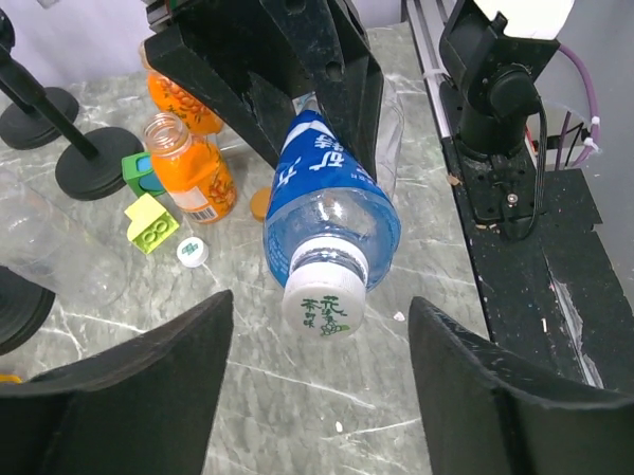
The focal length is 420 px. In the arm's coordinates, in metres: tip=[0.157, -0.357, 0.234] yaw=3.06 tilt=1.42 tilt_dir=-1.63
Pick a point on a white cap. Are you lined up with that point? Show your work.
White cap: pixel (325, 295)
Going straight down, the gripper lands at: (320, 305)
Error right in the picture ~ 0.004 m
Error up in the picture ~ -0.001 m
Picture right, in the arm's axes = (cos(yaw), sin(yaw)) = (cos(3.06), sin(3.06)) = (-0.997, 0.082)
Picture up, in the arm's axes = (-sin(yaw), cos(yaw)) = (-0.082, -0.997)
Move = error right * picture right + error up * picture up = 0.004 * (-0.997, 0.082) + (-0.001) * (-0.082, -0.997) = (-0.004, 0.001) m
Target = tip + move = (0.157, -0.357) + (-0.004, 0.001) = (0.153, -0.356) m
Length of the move = sqrt((-0.004)**2 + 0.001**2) = 0.004 m
Lined up (within 0.02 m)? 0.004 < 0.02, so yes
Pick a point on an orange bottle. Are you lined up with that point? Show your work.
Orange bottle: pixel (170, 97)
Going straight down, the gripper lands at: (320, 305)
Error right in the picture ~ -0.206 m
Error up in the picture ~ 0.319 m
Picture right, in the arm's axes = (cos(yaw), sin(yaw)) = (cos(3.06), sin(3.06)) = (-0.997, 0.082)
Picture up, in the arm's axes = (-sin(yaw), cos(yaw)) = (-0.082, -0.997)
Move = error right * picture right + error up * picture up = -0.206 * (-0.997, 0.082) + 0.319 * (-0.082, -0.997) = (0.179, -0.335) m
Target = tip + move = (0.157, -0.357) + (0.179, -0.335) = (0.336, -0.692) m
Length of the move = sqrt(0.179**2 + (-0.335)**2) = 0.380 m
Lined up (within 0.02 m)? 0.380 >= 0.02, so no
